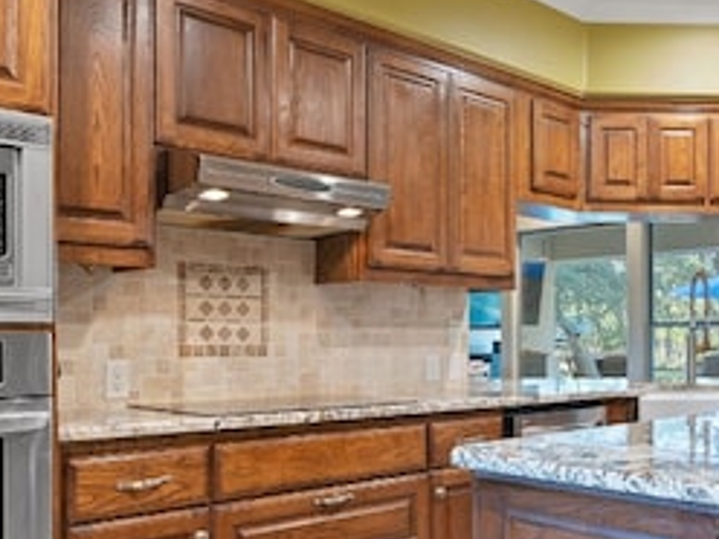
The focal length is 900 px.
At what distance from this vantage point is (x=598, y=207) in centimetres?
424

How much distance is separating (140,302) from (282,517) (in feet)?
3.01

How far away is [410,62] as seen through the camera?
362cm

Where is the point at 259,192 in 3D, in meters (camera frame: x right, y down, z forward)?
(-0.28, -0.22, 2.87)

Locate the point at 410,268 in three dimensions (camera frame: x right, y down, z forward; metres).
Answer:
(0.21, 0.00, 3.53)

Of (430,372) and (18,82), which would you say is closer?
(18,82)

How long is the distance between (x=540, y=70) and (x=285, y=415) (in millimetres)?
2193

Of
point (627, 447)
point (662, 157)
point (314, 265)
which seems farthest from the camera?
point (662, 157)

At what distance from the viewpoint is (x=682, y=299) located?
280 inches

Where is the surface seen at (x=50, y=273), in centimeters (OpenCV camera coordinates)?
(-70, 2, 227)

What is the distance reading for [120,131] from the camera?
284cm

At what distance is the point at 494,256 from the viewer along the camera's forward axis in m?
3.83

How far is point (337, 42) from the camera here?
339 cm

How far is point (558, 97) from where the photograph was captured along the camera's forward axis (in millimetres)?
4192

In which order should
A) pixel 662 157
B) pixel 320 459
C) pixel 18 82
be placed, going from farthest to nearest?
pixel 662 157
pixel 320 459
pixel 18 82

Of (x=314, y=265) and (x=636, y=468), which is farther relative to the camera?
(x=314, y=265)

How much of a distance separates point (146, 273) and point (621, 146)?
7.63ft

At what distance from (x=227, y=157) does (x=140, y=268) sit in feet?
1.40

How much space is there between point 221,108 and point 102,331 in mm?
806

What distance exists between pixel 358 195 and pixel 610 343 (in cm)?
504

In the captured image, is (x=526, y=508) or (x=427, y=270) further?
(x=427, y=270)

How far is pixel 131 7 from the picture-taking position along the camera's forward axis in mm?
2912

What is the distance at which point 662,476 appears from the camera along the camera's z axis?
138cm
